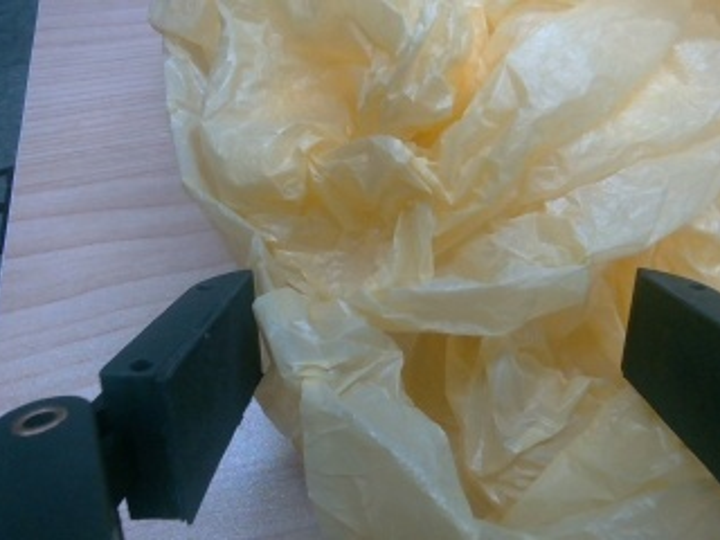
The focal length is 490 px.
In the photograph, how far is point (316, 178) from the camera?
0.092 meters

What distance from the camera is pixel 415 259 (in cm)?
8.4

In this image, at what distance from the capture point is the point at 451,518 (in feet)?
0.213

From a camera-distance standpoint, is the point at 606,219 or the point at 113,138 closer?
the point at 606,219

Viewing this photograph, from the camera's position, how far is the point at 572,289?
0.078m

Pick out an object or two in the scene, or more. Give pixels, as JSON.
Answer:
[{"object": "crumpled film", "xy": [442, 338]}]

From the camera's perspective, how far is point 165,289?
0.516 ft

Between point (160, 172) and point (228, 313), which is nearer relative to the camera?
point (228, 313)

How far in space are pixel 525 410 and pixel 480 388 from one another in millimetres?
11

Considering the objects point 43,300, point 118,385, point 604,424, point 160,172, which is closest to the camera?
point 118,385

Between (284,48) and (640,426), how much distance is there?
99mm

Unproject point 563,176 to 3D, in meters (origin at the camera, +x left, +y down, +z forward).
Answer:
(-0.036, -0.017, 0.084)

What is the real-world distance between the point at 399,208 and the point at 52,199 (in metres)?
0.142

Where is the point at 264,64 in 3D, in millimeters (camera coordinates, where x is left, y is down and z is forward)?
(19, -41, 99)

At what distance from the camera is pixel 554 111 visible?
0.268ft

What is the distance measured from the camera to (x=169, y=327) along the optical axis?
75mm

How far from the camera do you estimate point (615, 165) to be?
0.086 meters
